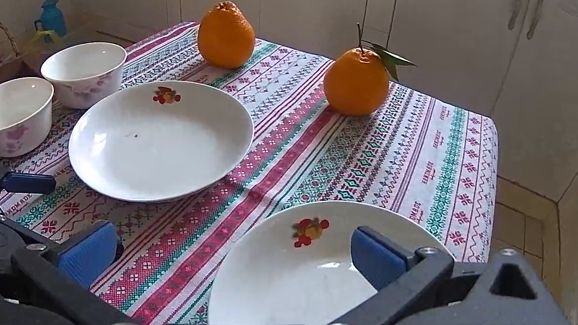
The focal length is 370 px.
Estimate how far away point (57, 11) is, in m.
1.581
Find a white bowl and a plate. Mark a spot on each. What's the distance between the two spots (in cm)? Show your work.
White bowl: pixel (11, 114), depth ≈ 38.9 cm
Plate: pixel (153, 140), depth ≈ 38.5 cm
Offset across the image ≈ 19.0 cm
Depth offset = 38.9 − 38.5 = 0.4 cm
Distance = √(offset across the image² + depth offset²) = √(19.0² + 0.4²) = 19.0 cm
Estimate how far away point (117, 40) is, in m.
1.752
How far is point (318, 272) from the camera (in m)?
0.266
